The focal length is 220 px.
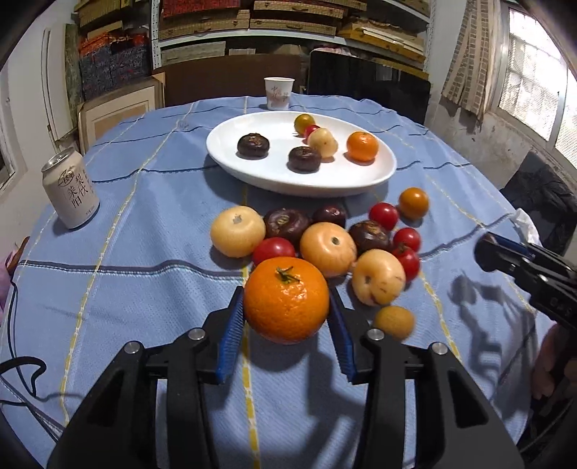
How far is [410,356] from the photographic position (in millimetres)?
66

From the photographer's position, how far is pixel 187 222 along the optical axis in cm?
20.1

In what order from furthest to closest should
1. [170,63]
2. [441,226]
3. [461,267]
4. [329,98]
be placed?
[170,63] > [329,98] > [441,226] > [461,267]

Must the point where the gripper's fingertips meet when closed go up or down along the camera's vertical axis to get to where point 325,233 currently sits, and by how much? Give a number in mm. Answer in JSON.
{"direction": "up", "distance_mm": 38}

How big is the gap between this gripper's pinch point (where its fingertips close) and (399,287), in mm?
77

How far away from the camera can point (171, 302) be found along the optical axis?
143 millimetres

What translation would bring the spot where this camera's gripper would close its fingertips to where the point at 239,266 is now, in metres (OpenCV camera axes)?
(-0.036, -0.013, 0.043)

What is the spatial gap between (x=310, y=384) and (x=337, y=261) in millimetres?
86

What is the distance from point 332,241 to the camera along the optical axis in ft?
0.52

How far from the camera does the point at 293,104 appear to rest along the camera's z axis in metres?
0.52

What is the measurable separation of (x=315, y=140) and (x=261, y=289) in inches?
9.06

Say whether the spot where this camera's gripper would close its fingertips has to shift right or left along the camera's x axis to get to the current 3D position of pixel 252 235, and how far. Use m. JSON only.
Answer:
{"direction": "left", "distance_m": 0.024}

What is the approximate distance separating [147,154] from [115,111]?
3.742 feet

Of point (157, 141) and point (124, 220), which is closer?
point (124, 220)

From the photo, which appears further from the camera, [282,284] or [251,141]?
[251,141]

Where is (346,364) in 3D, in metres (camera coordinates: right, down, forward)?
(0.023, 0.047, 0.071)

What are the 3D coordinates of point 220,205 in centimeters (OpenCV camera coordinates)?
(-6.7, -3.4, 22.3)

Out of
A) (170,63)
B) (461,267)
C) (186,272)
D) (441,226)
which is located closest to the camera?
(186,272)

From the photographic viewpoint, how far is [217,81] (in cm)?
100.9

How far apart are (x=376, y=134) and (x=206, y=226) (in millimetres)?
412

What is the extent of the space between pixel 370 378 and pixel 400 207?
0.703 ft

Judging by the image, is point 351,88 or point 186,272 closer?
point 186,272

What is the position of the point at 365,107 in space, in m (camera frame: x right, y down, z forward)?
(0.260, -0.424, 0.598)

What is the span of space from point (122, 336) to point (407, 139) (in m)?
0.55

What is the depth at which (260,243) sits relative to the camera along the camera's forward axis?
16.2 centimetres

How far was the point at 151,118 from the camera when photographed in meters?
0.45

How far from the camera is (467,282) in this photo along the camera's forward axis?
168 millimetres
